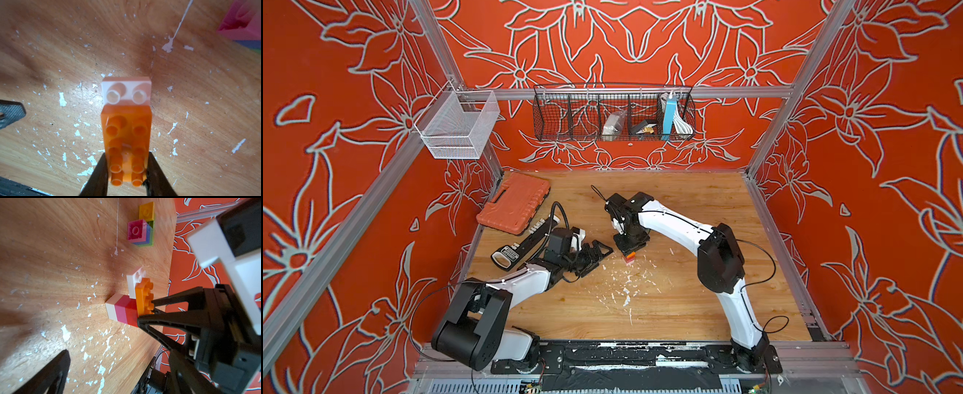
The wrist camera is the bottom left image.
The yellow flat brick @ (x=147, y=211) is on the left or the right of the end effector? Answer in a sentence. From the hand's current position, the yellow flat brick @ (x=147, y=211) is to the right.
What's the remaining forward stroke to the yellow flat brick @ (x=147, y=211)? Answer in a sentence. The axial distance from the jaws to the yellow flat brick @ (x=147, y=211) is 0.222 m.
